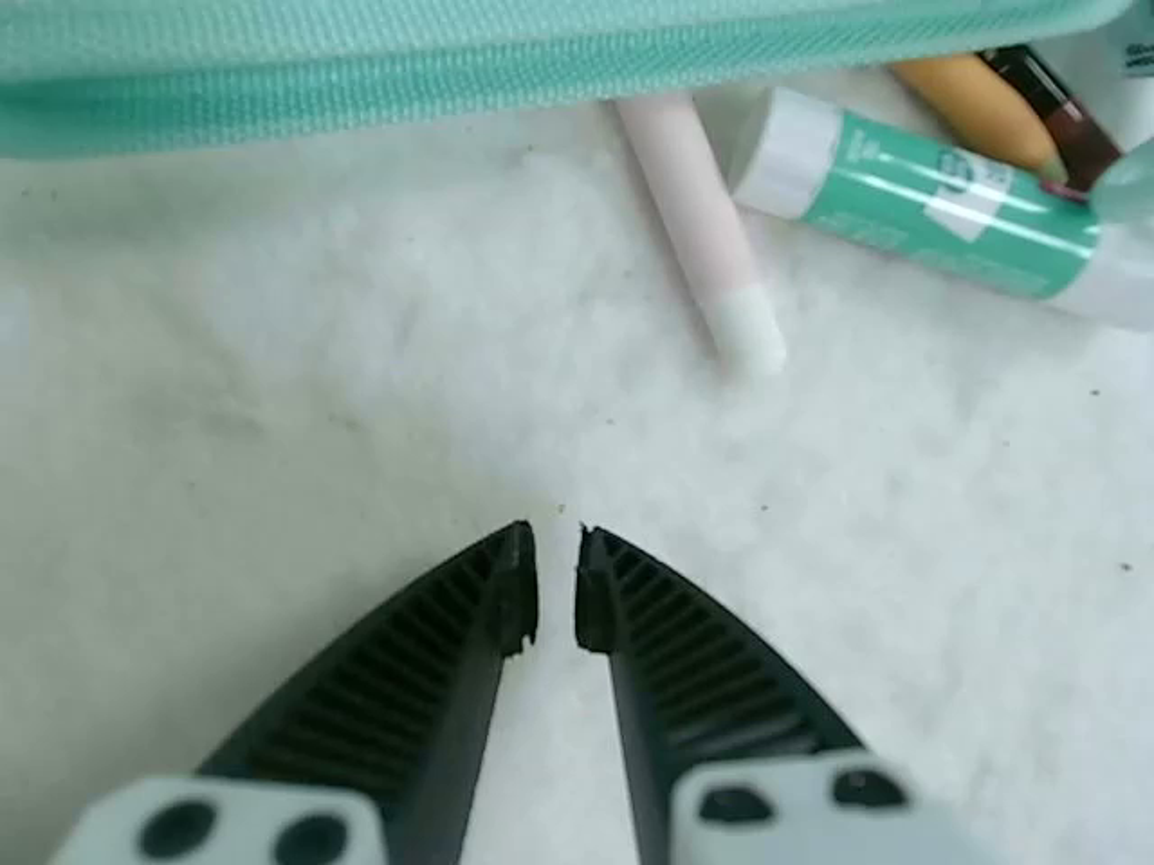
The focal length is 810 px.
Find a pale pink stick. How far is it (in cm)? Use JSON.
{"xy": [695, 235], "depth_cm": 16.0}
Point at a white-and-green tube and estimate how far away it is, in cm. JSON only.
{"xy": [922, 197], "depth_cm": 16.1}
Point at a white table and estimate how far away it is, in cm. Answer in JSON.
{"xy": [235, 415], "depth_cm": 15.0}
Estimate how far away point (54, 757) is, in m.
0.140
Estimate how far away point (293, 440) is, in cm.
15.2
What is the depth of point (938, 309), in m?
0.181
